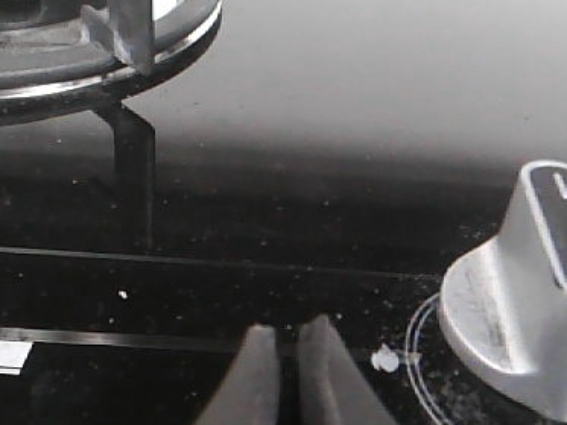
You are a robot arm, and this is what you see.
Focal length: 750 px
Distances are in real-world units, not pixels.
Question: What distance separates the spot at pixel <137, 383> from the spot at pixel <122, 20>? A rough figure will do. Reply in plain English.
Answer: They're about 5 inches apart.

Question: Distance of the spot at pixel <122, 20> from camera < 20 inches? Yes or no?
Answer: Yes.

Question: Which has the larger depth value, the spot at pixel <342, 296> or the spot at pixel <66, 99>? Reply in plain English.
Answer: Farther: the spot at pixel <66, 99>

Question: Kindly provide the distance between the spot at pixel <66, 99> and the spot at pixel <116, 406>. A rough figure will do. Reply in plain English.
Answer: Roughly 5 inches.

